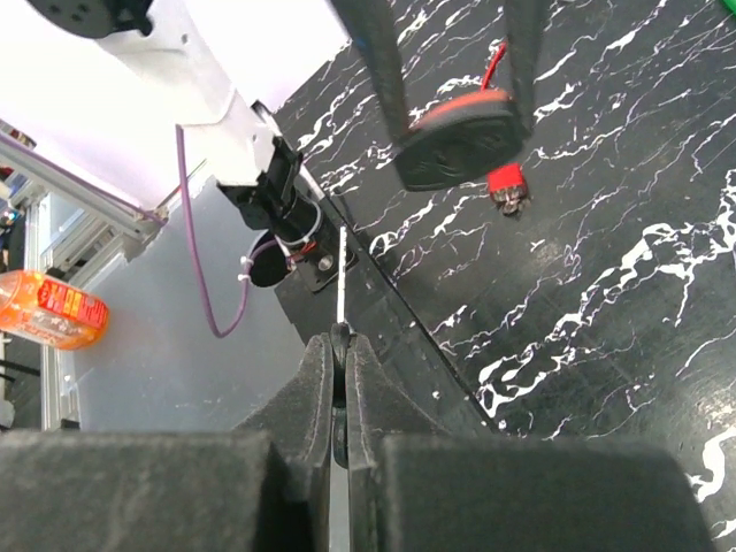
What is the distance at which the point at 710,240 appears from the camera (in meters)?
0.402

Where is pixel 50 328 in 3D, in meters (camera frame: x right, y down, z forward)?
(-0.477, 0.078, 0.723)

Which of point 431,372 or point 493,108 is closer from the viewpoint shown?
point 493,108

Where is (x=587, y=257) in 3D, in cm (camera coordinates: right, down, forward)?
(19.3, -1.7, 44.6)

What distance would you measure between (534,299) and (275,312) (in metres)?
0.309

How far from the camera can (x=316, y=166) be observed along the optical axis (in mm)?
696

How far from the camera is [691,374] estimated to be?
0.369m

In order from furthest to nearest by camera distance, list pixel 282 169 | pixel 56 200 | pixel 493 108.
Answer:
pixel 56 200 > pixel 282 169 > pixel 493 108

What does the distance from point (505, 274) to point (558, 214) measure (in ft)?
0.247

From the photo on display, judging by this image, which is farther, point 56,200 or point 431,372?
point 56,200

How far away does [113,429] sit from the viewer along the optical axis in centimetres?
67.8

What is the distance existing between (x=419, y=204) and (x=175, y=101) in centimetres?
27.8

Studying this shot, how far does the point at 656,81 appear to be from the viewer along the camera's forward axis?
0.487 meters

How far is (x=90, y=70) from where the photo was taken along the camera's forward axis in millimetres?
696

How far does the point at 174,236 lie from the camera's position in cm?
80.8

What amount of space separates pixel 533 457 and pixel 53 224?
1.182 meters

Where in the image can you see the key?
(342,286)

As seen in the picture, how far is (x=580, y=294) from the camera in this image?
435 millimetres
